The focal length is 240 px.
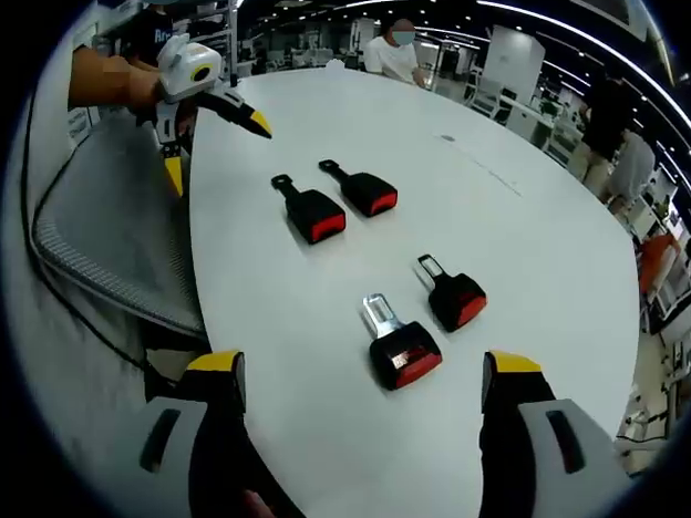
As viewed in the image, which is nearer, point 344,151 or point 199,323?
point 199,323

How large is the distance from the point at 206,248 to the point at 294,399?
0.695 feet

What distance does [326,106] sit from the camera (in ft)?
2.171

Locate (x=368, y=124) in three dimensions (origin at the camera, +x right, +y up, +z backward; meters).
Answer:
(0.060, 0.366, -0.562)

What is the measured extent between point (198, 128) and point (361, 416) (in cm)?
84.0

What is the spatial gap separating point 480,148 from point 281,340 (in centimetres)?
74.8

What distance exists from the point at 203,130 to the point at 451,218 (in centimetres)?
73.0

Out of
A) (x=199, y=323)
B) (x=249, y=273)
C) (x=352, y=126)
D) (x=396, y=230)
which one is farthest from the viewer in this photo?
(x=352, y=126)

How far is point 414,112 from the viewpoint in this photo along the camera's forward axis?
0.704m

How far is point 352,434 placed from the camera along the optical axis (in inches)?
6.13

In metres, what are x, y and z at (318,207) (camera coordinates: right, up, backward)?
(-0.034, 0.064, -0.284)

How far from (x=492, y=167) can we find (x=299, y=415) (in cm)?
68.5

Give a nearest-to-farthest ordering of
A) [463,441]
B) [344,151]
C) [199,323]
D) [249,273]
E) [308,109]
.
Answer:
[463,441] < [199,323] < [249,273] < [344,151] < [308,109]

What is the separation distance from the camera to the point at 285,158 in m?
0.423

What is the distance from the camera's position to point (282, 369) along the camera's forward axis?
18.8 centimetres

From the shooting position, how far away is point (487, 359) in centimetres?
9.5

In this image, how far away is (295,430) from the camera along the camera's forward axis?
153mm

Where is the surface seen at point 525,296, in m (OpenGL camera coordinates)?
(0.263, -0.055, -0.267)

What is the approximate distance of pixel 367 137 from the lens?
505 millimetres

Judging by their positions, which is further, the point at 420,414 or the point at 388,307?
the point at 388,307

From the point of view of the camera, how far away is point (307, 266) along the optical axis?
266 millimetres

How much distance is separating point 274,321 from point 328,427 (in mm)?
113
